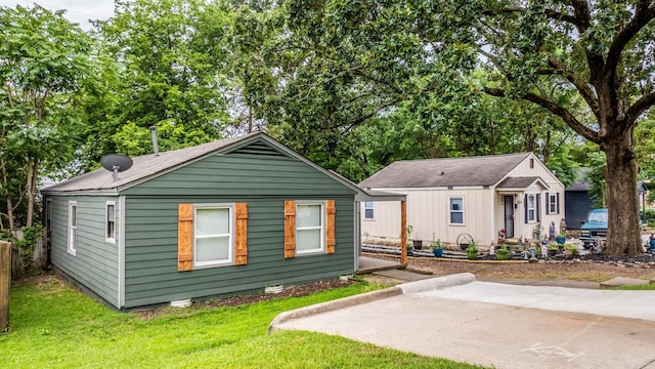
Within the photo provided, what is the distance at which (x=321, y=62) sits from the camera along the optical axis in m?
13.1

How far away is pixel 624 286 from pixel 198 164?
369 inches

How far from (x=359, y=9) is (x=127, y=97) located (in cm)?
1384

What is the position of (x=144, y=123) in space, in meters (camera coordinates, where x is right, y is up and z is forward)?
(-8.72, 2.91, 20.38)

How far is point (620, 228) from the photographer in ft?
45.6

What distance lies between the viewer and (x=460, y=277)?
950cm

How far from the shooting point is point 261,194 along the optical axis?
9.86m

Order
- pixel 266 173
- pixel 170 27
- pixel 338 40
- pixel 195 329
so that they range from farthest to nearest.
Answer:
pixel 170 27 > pixel 338 40 > pixel 266 173 > pixel 195 329

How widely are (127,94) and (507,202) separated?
58.2 ft

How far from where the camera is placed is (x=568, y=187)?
89.4 ft

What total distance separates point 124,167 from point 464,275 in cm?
819

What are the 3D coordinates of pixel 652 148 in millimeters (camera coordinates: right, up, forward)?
(17536, 1961, 23031)

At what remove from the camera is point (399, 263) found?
42.2 feet

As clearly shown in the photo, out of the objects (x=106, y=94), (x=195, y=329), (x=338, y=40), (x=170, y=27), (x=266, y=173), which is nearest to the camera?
(x=195, y=329)

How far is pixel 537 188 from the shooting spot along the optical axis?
714 inches

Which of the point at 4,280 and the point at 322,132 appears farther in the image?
the point at 322,132

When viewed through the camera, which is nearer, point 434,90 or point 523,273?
point 434,90

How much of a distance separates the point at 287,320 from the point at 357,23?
8242 mm

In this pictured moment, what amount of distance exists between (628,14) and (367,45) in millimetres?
6160

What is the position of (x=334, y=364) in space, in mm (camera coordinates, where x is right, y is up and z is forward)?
(65, -1766, 4195)

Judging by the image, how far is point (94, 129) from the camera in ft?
64.8

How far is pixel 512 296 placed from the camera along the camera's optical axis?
789cm

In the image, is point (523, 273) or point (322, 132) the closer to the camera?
point (523, 273)
